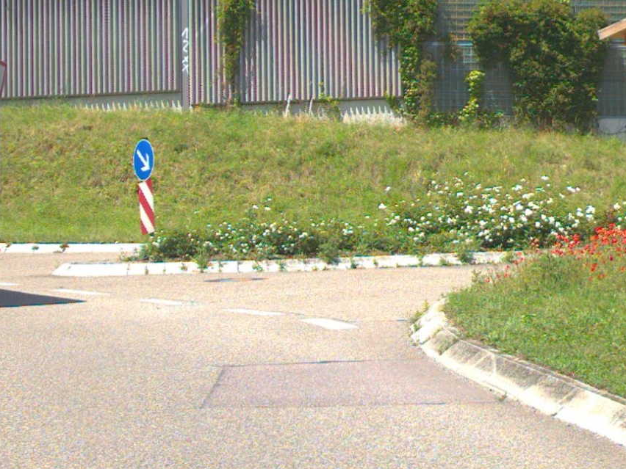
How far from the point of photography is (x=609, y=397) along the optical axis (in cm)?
1469

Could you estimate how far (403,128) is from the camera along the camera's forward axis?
51586 millimetres

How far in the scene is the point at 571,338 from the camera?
17.9 m

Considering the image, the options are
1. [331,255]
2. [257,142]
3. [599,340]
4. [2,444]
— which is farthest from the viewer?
[257,142]

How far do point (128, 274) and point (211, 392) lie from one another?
17.7 m

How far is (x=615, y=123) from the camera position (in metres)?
52.5

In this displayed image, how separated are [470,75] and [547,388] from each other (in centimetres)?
3666

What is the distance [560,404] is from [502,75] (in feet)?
122

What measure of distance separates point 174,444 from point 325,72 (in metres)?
39.1

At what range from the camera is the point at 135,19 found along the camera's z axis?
178ft

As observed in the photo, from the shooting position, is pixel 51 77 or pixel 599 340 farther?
pixel 51 77

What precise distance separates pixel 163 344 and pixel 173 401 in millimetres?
4687

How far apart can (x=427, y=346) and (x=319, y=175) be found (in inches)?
1172

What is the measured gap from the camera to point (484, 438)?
13977 millimetres

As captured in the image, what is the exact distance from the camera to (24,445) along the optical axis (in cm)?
1390

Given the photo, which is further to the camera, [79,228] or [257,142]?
[257,142]

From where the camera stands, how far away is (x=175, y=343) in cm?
2108

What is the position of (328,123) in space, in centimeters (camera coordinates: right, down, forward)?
(31, -226, 5157)

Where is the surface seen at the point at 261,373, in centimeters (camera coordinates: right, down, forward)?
(-36, 99, 1805)

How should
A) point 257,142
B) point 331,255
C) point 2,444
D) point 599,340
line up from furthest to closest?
point 257,142
point 331,255
point 599,340
point 2,444

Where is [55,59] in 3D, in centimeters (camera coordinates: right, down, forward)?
(-559, -377, 5482)

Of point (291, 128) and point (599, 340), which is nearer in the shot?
point (599, 340)

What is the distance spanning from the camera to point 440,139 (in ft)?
167
